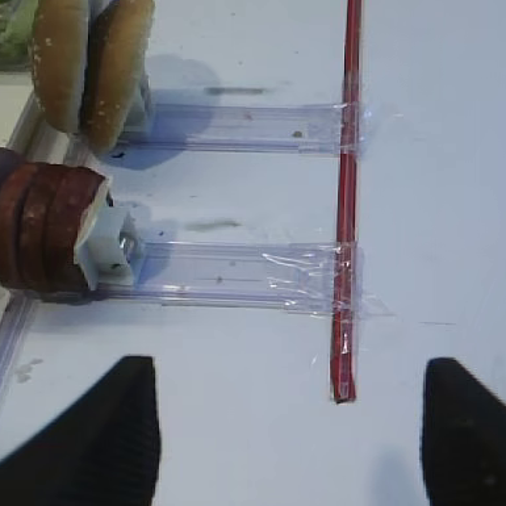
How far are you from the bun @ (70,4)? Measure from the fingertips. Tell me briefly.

The Euclidean distance from the gripper fingertips to the bun @ (70,4) is 10.4 inches.

